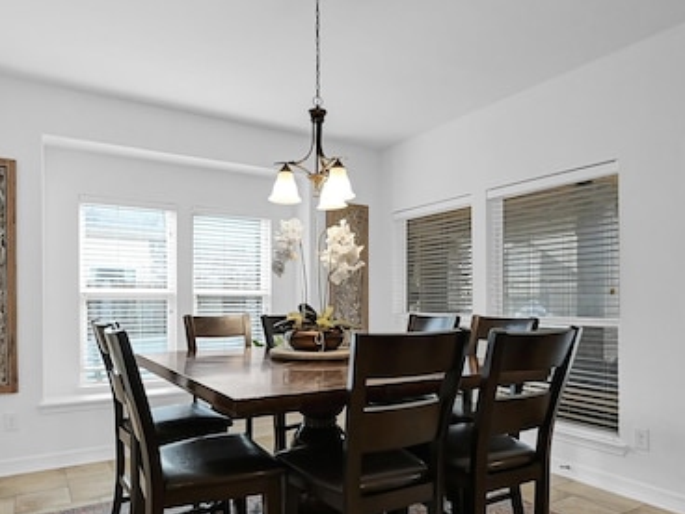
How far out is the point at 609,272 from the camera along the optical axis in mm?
3504

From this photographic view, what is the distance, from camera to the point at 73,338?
13.0ft

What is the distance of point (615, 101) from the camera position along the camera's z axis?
343cm

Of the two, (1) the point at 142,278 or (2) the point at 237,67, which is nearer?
(2) the point at 237,67

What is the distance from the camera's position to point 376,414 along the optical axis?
1.49 m

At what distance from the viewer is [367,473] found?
5.17 feet

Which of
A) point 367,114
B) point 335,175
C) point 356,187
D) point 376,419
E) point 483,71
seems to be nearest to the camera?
point 376,419

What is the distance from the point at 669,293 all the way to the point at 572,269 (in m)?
0.69

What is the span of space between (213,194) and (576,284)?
291 centimetres

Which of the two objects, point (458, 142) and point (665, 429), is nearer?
point (665, 429)

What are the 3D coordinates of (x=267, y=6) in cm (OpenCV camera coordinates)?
(-38, -124, 282)

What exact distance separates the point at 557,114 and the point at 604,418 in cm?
198

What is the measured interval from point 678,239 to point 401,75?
1.91 metres

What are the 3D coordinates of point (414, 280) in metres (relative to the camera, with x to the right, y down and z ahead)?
(0.65, 0.23, 5.10)

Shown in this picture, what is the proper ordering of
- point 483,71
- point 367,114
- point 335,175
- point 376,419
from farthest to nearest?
point 367,114
point 483,71
point 335,175
point 376,419

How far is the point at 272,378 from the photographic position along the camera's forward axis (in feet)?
5.93

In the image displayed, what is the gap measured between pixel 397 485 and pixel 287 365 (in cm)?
77

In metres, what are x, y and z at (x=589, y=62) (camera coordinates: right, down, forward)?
(1.50, -1.18, 3.56)

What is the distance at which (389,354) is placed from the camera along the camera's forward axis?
1452 mm

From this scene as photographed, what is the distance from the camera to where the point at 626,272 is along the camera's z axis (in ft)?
10.9

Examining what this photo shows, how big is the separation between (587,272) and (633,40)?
4.49ft

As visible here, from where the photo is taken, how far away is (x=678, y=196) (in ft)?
10.2

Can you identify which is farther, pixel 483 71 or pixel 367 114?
pixel 367 114
